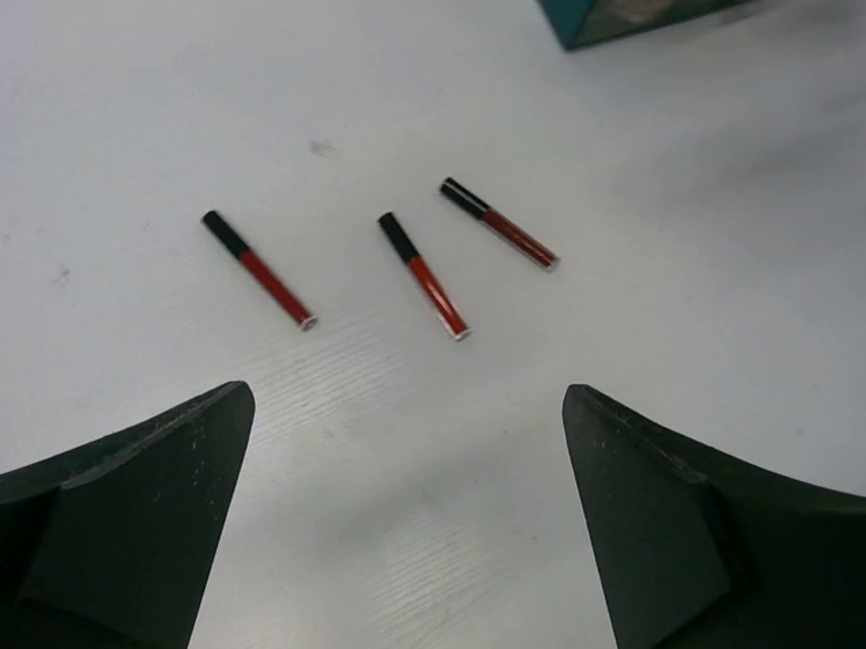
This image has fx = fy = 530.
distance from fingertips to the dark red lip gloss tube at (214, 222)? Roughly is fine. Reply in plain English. Distance from the claw tips to the dark red lip gloss tube at (214, 222) is estimated at 26 cm.
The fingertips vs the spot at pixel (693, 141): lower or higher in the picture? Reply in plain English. In the picture, the fingertips appear lower than the spot at pixel (693, 141).
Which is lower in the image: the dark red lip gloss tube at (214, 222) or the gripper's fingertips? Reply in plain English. The gripper's fingertips are lower in the image.
